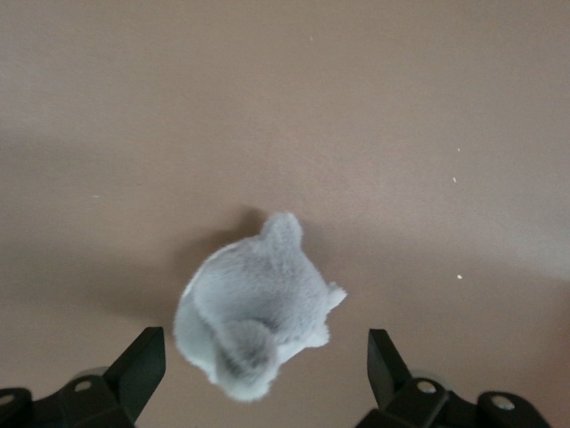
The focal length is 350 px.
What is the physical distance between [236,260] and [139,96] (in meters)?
0.116

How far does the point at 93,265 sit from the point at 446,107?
0.278m

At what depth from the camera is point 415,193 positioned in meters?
0.272

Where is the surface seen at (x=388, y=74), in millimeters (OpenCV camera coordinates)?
(74, -105, 252)

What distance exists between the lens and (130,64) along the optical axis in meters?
0.204

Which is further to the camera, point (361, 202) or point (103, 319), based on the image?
point (361, 202)

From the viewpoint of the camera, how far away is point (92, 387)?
0.340ft

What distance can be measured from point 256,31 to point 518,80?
0.733ft

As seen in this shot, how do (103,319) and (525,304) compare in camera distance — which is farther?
(525,304)

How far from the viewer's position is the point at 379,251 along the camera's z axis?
27.0 cm

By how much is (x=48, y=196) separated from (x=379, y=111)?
8.87 inches

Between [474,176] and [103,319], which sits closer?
[103,319]

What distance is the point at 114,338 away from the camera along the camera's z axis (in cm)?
22.2

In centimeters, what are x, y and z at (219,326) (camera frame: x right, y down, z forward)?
(-3.4, 5.5, 17.3)

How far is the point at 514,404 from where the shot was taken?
93 mm

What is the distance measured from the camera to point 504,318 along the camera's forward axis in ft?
1.042

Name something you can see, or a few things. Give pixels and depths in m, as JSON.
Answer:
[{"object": "small pale grey plush toy", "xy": [255, 308], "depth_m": 0.185}]

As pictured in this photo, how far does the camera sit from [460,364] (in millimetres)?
309
